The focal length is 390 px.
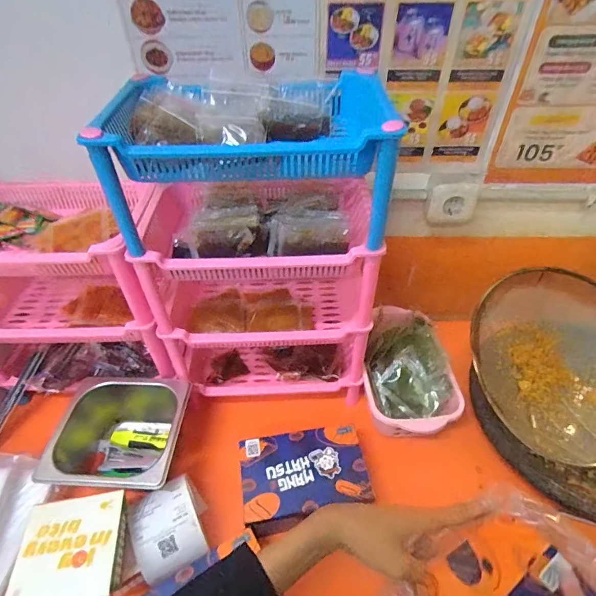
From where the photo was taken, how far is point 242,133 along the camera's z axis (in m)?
0.41

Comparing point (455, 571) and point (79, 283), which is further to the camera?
point (79, 283)

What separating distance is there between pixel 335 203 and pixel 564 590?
1.530ft

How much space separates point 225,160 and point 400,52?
1.120ft

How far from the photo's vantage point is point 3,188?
557mm

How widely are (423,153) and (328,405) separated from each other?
1.508ft

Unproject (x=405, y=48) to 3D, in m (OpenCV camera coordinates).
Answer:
(0.147, -0.343, 0.541)

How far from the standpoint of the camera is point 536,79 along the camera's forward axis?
1.852ft

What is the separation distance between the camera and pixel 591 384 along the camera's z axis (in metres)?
0.64

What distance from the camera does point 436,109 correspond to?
602mm

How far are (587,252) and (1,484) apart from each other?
3.313 ft

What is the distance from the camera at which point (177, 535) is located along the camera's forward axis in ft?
1.59

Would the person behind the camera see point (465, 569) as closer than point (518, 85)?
Yes

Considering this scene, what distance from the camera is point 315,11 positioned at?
1.675 ft

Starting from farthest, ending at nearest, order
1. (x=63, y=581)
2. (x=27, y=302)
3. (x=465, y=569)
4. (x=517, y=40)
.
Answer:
(x=27, y=302) → (x=517, y=40) → (x=63, y=581) → (x=465, y=569)

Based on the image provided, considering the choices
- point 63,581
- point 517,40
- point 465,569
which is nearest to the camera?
point 465,569

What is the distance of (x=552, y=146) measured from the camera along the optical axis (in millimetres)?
633

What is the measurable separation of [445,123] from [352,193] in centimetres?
20.2

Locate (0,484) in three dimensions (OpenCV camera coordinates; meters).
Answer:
(-0.380, 0.239, 0.502)

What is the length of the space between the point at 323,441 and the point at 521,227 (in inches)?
22.21

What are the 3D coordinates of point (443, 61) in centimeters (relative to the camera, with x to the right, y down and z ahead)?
(20.5, -33.3, 55.3)

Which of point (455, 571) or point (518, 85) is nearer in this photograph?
point (455, 571)

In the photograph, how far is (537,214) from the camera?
2.434 ft
